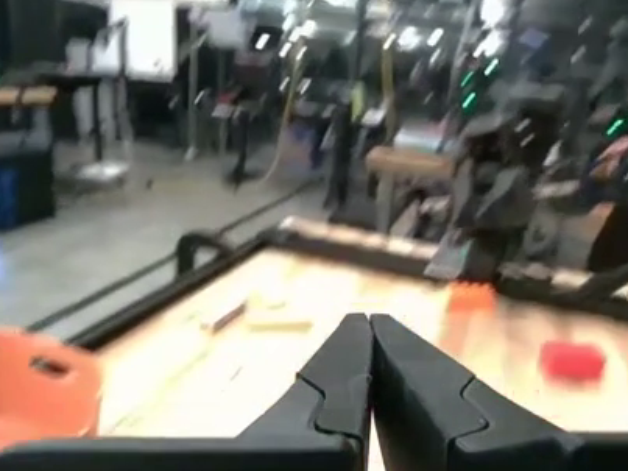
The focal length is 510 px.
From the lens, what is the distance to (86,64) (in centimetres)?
383.2

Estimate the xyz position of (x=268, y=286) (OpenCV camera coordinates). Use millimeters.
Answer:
(-64, 73, 720)

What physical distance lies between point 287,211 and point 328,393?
159.70 inches

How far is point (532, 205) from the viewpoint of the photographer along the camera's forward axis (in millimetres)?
555

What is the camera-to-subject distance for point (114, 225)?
11.706 ft

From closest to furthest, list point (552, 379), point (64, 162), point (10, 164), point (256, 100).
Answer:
point (552, 379) < point (10, 164) < point (64, 162) < point (256, 100)

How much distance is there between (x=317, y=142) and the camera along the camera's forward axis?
15.379ft

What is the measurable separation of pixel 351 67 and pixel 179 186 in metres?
1.885

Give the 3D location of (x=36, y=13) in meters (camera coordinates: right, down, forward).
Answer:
(-1.859, -1.488, 3.419)

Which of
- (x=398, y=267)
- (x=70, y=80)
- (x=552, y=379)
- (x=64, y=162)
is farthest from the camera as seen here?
(x=64, y=162)

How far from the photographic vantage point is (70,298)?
2465mm

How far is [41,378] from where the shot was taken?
0.392m

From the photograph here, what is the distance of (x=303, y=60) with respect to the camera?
4182 mm

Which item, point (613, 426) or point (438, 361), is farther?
point (613, 426)

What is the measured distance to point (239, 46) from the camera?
4476mm

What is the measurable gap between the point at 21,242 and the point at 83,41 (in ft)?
5.308

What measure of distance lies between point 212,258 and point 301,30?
12.373 ft

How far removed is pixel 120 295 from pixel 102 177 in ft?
6.225

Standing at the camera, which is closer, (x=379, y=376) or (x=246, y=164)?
(x=379, y=376)

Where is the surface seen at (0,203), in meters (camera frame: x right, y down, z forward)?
(-1.970, -0.200, 3.179)

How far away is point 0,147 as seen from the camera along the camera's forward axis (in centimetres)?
314.5

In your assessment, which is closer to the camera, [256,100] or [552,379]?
[552,379]

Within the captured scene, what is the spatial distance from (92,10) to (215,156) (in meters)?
1.673
